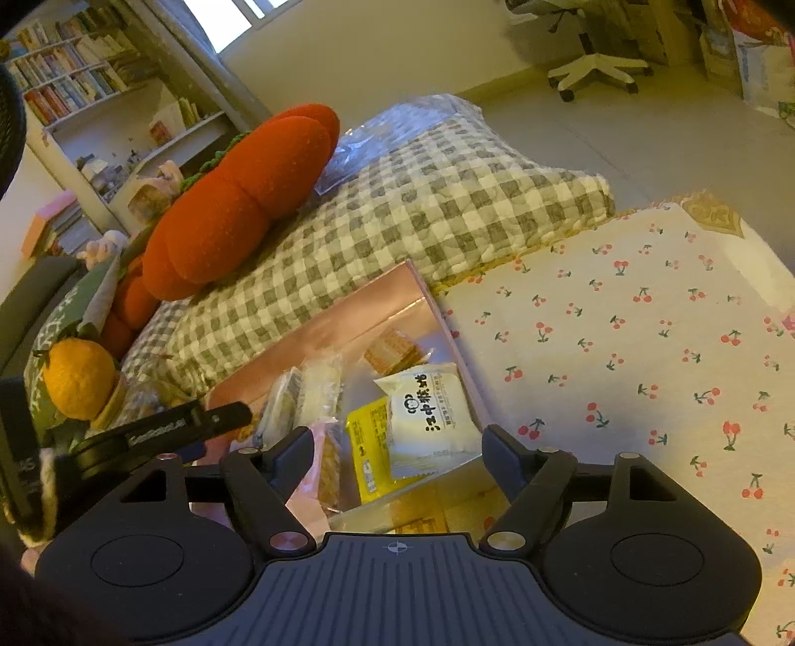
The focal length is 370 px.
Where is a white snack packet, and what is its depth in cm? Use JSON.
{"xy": [432, 431], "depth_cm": 21.9}
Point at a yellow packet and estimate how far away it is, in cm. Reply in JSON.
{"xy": [365, 425], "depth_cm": 25.6}
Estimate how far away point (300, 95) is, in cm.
175.1
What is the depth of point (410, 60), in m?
1.602
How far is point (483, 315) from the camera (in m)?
0.299
